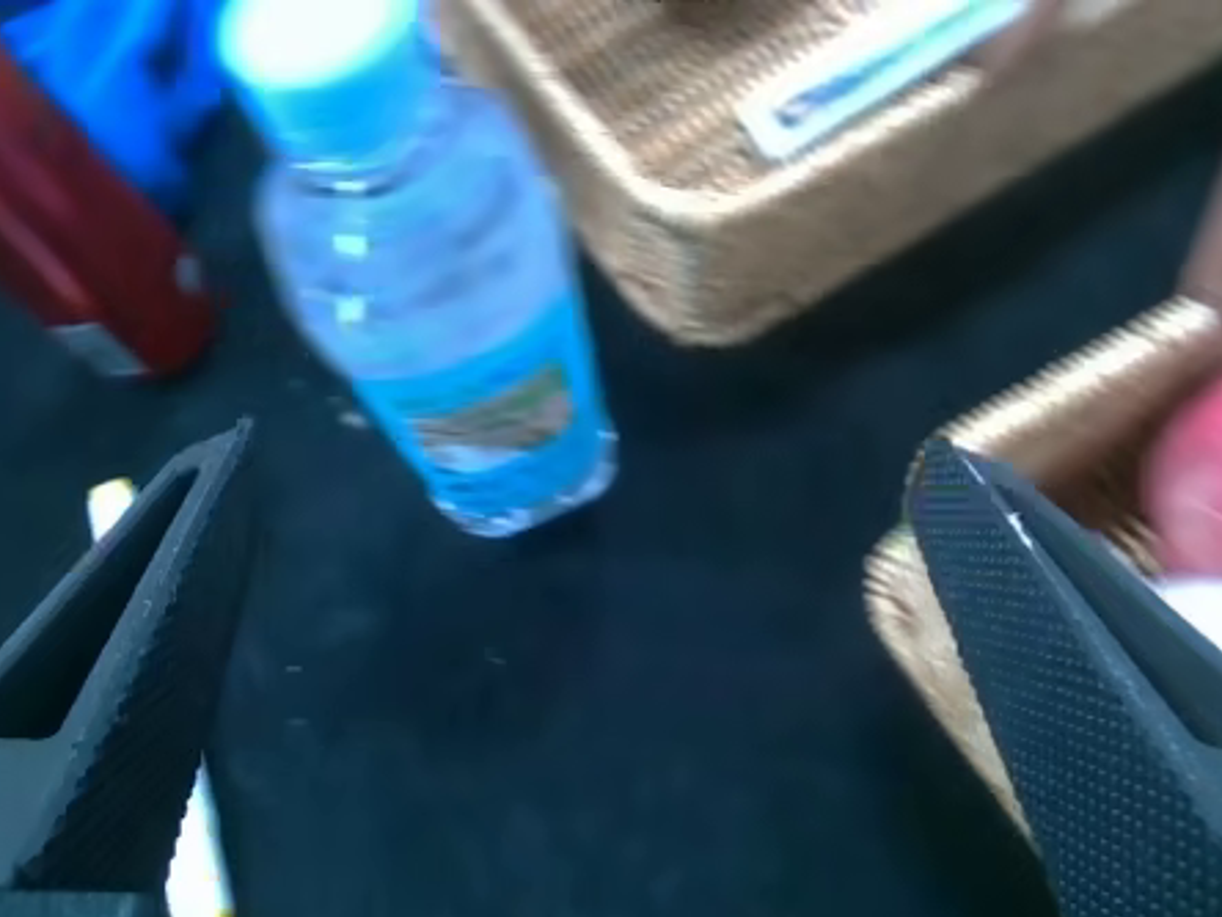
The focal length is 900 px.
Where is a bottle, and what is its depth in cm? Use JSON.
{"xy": [414, 238], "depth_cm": 16.6}
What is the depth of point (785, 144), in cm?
24.2
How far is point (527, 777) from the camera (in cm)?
25.7
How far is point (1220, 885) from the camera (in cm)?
6.9
